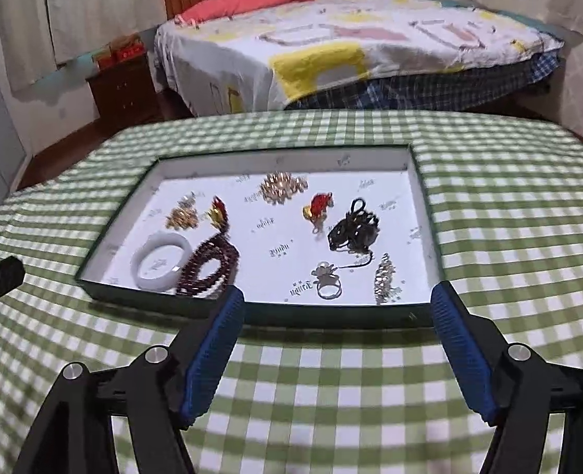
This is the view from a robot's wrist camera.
the surface at (88, 226) camera range - 37.6 cm
the surface at (397, 347) depth value - 21.0 cm
the surface at (183, 230) to the surface at (388, 315) straight line - 23.3 cm
range delta the surface at (572, 40) minus the surface at (127, 250) - 49.4 cm
the surface at (292, 262) camera range - 28.1 cm
the surface at (572, 40) / the surface at (88, 226) distance - 184.2 cm
